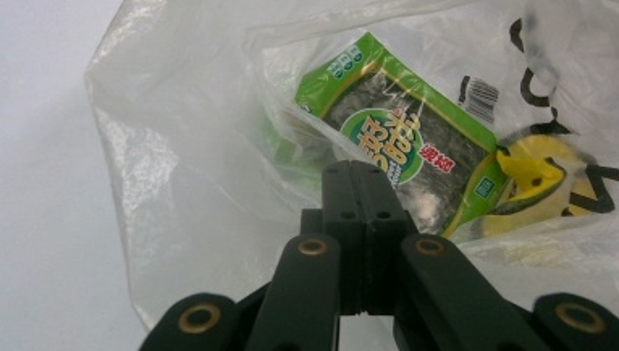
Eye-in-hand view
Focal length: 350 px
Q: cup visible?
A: no
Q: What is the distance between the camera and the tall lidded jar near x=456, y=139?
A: I can't find the tall lidded jar in this picture.
Q: Tell me how far into the scene pixel x=511, y=311 sits, measured from the camera.
A: About 53 mm from the camera.
Q: Seen from the camera, which is farther off, pixel x=414, y=345 or pixel x=188, y=259?
A: Pixel x=188, y=259 is farther.
